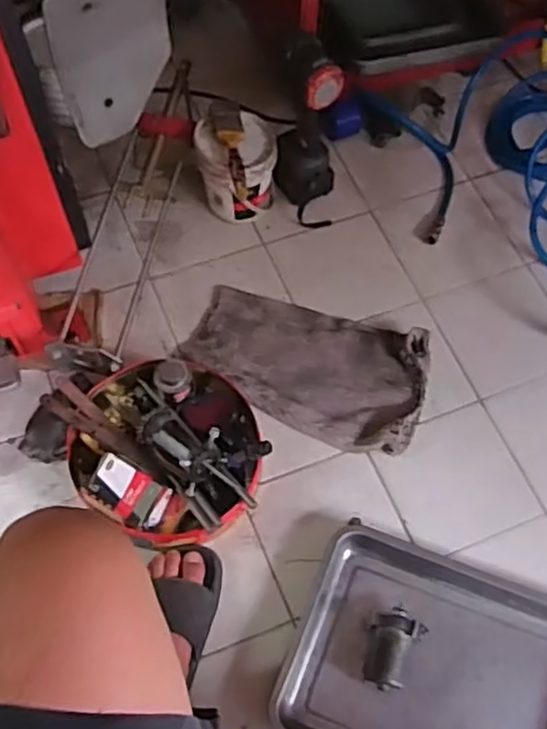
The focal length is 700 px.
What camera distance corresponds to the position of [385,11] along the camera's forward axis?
1.418m

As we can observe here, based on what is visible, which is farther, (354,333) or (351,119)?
(351,119)

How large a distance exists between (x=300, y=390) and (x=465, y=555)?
339 millimetres

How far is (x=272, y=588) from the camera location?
917 mm

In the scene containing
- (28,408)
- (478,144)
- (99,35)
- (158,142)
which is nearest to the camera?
(99,35)

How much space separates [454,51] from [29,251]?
2.627 ft

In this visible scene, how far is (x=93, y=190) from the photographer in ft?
4.277

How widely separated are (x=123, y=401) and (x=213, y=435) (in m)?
0.209

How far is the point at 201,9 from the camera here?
1.523 metres

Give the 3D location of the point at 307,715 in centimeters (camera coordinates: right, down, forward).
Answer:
(4.2, 43.9, 82.7)

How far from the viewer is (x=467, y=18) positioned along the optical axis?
4.296ft

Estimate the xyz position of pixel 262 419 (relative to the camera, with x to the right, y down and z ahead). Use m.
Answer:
(-0.015, 0.082, 1.018)

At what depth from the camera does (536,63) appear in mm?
1384

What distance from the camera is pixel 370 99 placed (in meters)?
1.303

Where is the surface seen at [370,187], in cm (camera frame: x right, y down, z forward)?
(16.9, -29.9, 125.5)

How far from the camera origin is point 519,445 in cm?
101.4

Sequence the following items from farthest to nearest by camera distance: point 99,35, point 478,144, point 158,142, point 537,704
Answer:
point 478,144
point 158,142
point 99,35
point 537,704

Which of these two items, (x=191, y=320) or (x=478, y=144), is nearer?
(x=191, y=320)

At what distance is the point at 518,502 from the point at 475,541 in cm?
8.6

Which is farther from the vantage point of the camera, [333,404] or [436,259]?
[436,259]

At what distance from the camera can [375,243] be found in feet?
3.960

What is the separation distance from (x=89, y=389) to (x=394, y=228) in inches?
22.52

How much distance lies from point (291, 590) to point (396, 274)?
0.550 metres
